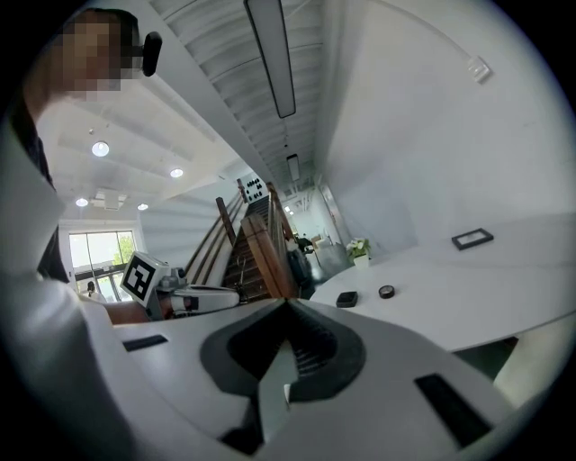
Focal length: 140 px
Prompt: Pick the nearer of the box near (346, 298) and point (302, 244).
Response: Looking at the box near (346, 298) and point (302, 244), what sits nearer the lens is the box near (346, 298).

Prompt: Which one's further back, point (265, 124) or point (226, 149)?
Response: Between point (265, 124) and point (226, 149), the more distant from the lens is point (226, 149).

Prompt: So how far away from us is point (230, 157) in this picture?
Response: Along the camera's viewing axis, point (230, 157) is 4.92m out.

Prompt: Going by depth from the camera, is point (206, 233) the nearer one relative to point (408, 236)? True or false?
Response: false

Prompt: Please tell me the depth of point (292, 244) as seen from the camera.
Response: Point (292, 244) sits 2.71m from the camera.

